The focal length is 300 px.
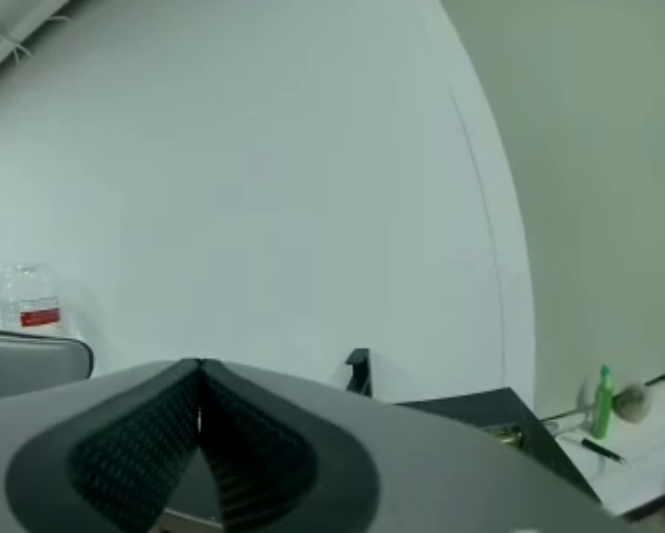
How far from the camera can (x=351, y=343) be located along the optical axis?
921 millimetres

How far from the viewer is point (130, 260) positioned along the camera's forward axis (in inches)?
38.43

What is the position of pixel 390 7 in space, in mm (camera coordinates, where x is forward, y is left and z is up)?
(826, -254, 805)

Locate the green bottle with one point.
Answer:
(601, 400)

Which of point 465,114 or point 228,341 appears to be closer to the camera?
point 465,114

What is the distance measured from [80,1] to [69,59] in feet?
1.438

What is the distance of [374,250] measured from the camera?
89.8 centimetres

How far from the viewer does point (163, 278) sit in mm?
966

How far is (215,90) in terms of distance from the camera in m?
0.897

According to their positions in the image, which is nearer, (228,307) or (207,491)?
(207,491)

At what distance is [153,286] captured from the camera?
3.198 ft

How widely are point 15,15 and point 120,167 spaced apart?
4.639ft

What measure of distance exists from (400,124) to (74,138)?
1.373 m

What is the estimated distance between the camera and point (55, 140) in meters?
0.982

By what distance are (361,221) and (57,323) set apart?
3.988 ft

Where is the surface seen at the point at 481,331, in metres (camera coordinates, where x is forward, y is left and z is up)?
(0.886, -0.414, -0.181)

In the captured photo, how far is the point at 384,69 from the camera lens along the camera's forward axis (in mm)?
850

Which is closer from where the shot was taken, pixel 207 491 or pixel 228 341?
pixel 207 491
